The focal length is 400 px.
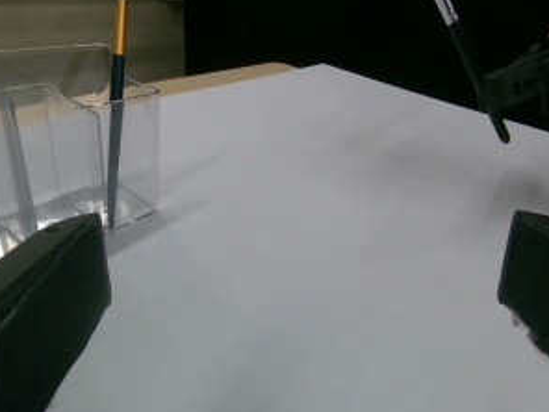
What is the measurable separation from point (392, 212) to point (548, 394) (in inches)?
6.28

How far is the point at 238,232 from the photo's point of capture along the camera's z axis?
278 millimetres

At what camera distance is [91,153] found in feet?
0.712

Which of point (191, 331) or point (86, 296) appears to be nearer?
point (86, 296)

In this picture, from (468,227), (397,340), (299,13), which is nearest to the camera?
(397,340)

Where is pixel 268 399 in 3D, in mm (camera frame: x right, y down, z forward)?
(-3, 86, 179)

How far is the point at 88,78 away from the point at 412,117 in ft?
1.388

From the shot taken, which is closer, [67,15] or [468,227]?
[468,227]

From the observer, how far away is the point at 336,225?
303 millimetres

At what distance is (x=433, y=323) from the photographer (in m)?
0.234

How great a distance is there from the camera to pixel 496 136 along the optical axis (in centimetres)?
52.5

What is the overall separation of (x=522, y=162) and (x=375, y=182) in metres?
0.215

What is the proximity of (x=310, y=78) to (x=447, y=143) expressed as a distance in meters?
0.252

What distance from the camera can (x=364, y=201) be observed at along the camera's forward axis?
340 millimetres

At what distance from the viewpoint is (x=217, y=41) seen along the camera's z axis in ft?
4.908

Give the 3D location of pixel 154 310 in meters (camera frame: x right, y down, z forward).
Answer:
(-0.063, 0.055, 0.210)

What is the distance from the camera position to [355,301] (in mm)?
239

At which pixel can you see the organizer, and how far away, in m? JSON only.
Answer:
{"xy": [10, 153], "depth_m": 0.181}
